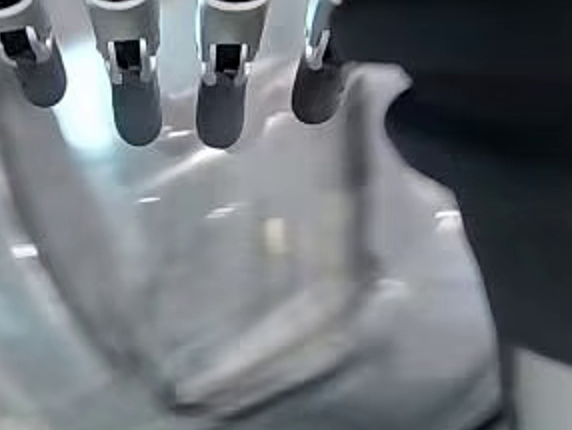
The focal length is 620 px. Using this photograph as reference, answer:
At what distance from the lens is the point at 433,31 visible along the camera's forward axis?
0.068 m

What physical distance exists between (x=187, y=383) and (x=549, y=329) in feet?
0.944

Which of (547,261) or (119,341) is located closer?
(547,261)

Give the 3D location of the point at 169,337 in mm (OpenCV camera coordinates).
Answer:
(-65, 68, 342)

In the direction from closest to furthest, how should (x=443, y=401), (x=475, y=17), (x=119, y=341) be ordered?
(x=475, y=17)
(x=443, y=401)
(x=119, y=341)

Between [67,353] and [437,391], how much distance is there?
0.254 meters

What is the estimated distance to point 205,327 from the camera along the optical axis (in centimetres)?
32.9

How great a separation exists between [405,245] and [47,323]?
26.1cm

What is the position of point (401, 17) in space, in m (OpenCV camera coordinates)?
(0.012, -0.021, 0.070)

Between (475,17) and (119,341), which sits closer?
(475,17)

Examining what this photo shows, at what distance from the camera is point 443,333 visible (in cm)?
26.1

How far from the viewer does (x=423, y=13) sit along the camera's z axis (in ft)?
0.223

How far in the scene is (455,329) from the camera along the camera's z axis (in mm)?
257

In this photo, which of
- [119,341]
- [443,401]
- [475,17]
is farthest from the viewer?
[119,341]

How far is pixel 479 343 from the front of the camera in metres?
0.252

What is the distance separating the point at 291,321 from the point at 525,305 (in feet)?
0.738

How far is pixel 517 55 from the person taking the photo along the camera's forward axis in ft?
0.211

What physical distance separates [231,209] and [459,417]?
0.132m

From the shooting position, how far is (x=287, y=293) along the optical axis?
0.299 metres

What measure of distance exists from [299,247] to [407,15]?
0.224 metres

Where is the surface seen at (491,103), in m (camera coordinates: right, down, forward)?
(0.021, -0.012, 0.071)

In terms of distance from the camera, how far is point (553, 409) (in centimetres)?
8.8
